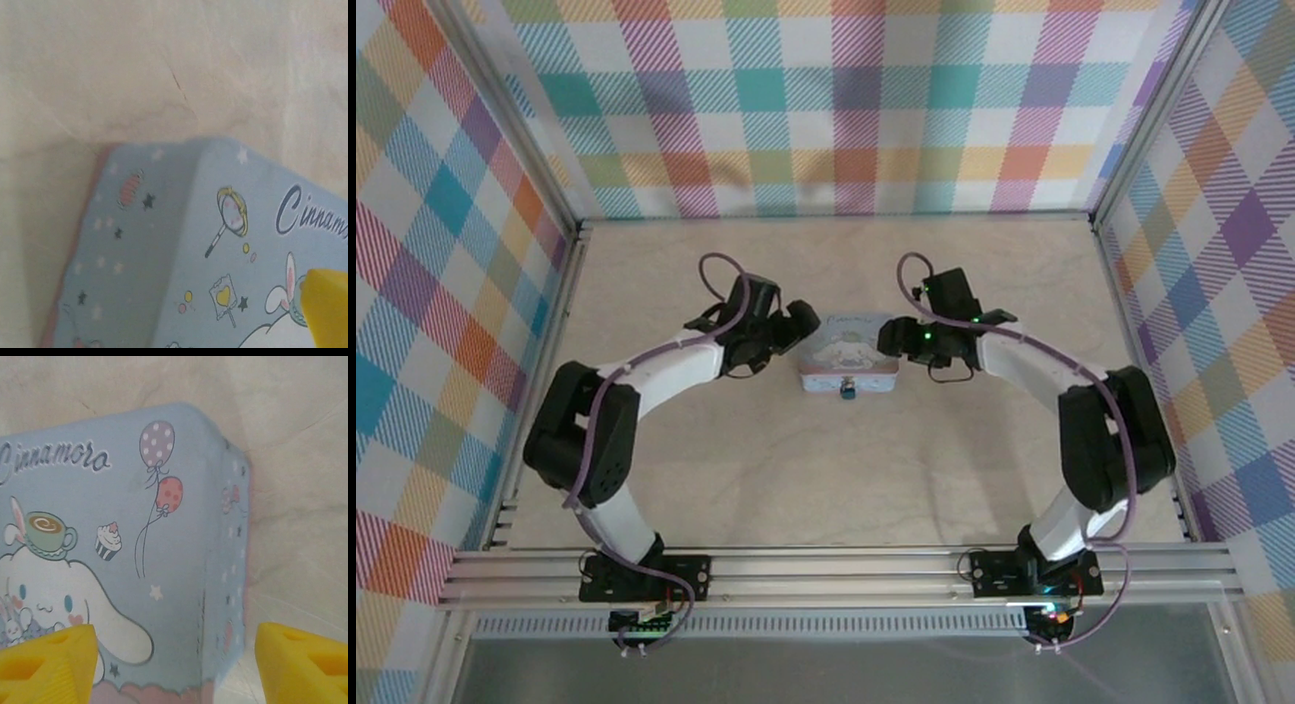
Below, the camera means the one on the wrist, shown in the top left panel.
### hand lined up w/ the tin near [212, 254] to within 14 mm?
no

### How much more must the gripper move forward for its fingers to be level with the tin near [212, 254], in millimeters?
21

